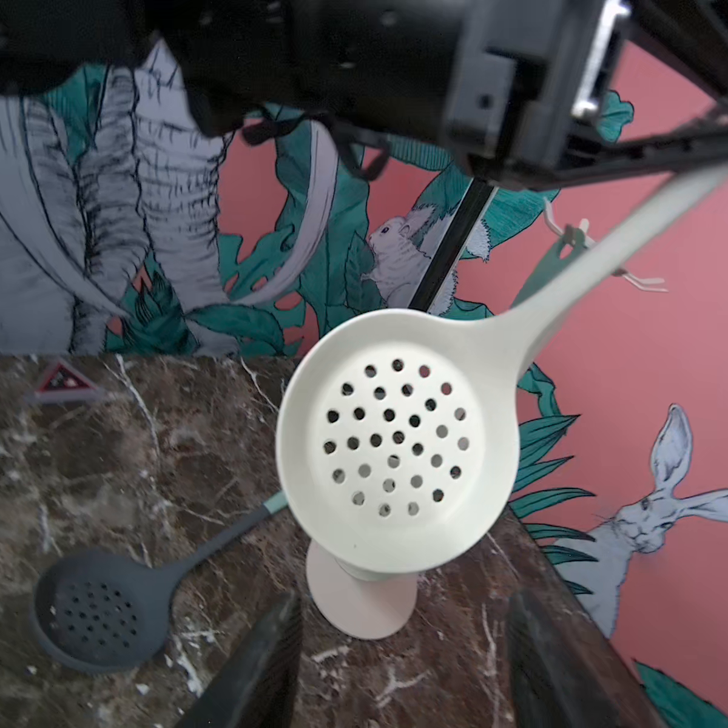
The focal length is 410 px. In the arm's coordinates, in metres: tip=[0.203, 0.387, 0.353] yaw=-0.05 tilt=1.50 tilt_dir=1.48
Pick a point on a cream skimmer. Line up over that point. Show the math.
Cream skimmer: pixel (394, 435)
Going straight down, the gripper lands: below the picture
Gap right in the picture: about 0.006 m
Gap up in the picture: about 0.086 m
Picture right, in the arm's axes = (cos(yaw), sin(yaw)) = (cos(-0.05), sin(-0.05)) = (0.999, -0.050)
Picture up, in the arm's axes = (-sin(yaw), cos(yaw)) = (0.050, 0.999)
Move = gap right * picture right + gap up * picture up = 0.006 * (0.999, -0.050) + 0.086 * (0.050, 0.999) = (0.010, 0.086) m
Target = tip + move = (0.203, 0.387) + (0.010, 0.086) = (0.213, 0.473) m
Distance to move = sqrt(0.010^2 + 0.086^2) = 0.087 m
Lined up to begin with (within 0.02 m)? 0.087 >= 0.02, so no
